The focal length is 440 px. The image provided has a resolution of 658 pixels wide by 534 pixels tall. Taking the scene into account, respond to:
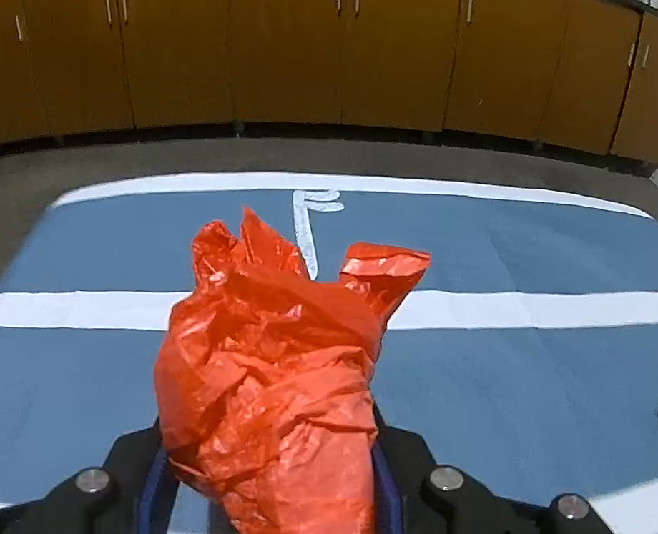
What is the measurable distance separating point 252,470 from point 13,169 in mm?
1806

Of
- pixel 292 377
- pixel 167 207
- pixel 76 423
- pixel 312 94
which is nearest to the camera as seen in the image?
pixel 292 377

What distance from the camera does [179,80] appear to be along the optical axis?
1332 millimetres

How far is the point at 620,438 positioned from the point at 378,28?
139.6 cm

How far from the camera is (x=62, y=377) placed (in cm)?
17.9

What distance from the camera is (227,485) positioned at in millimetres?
77

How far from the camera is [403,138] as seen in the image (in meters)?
1.597

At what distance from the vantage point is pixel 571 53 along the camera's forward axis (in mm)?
1309

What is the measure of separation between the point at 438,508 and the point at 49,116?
1.753 m

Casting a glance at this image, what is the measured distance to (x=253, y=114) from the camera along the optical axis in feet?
4.732

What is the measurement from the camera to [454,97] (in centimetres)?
144.1

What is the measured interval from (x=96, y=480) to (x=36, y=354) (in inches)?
6.43

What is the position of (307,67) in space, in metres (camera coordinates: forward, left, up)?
(1.348, 0.057, 0.660)

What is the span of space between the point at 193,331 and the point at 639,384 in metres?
0.239

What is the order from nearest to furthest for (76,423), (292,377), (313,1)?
(292,377), (76,423), (313,1)

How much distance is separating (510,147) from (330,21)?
2.839ft

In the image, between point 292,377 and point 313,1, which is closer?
point 292,377

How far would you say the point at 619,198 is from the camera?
4.767 ft

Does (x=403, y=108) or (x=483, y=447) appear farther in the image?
(x=403, y=108)

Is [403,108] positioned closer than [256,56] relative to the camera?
No

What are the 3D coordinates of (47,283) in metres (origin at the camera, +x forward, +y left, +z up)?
(0.227, 0.170, -0.008)

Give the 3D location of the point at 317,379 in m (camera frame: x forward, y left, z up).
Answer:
(0.089, 0.002, -0.023)

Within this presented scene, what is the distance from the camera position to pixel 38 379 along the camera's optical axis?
6.90 inches
